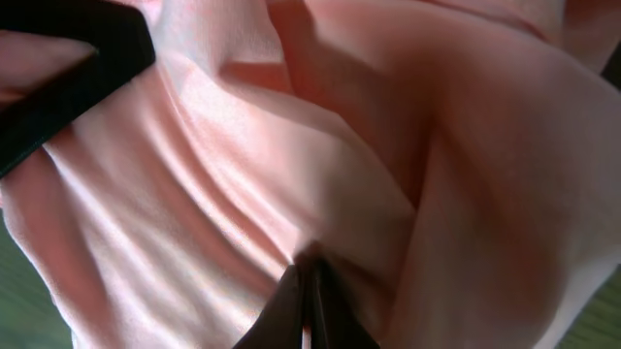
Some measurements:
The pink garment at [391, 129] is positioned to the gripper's right.
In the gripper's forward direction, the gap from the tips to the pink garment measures one inch.
